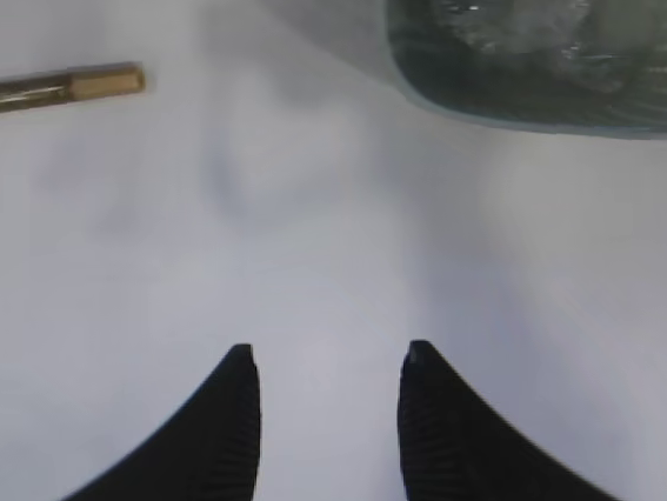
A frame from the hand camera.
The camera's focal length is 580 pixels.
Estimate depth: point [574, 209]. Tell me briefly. Roughly 29.6 cm from the viewpoint.
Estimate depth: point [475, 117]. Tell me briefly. Roughly 21.1 cm from the viewpoint.
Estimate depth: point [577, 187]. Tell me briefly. Roughly 29.4 cm from the viewpoint.
